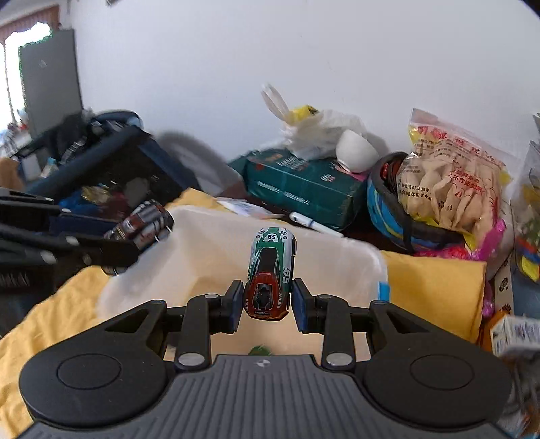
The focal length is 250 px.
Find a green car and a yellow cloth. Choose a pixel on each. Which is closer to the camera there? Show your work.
Green car: at (270, 270), depth ≈ 12.9 cm
Yellow cloth: at (435, 284), depth ≈ 30.5 cm
Comparison: 12.9 < 30.5
Closer: green car
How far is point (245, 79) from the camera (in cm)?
66.7
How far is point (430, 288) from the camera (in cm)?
30.7
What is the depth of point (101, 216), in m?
0.75
